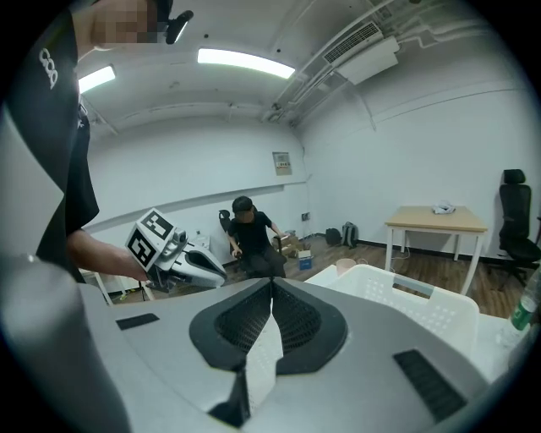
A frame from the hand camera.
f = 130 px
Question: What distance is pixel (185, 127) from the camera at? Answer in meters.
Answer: About 1.89 m.

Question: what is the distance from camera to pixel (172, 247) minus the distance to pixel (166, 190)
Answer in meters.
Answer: About -1.67 m.

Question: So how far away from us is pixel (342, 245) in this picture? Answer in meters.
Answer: About 2.40 m.

